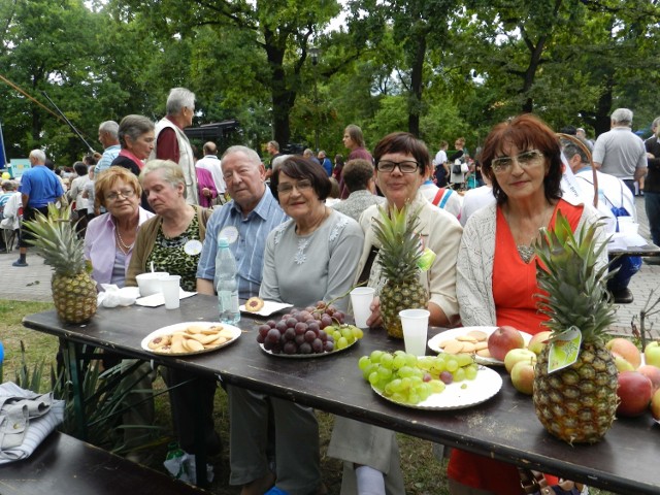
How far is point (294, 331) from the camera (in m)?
2.150
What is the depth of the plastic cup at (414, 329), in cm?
203.3
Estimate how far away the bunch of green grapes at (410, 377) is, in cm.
175.4
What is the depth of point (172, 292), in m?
2.963
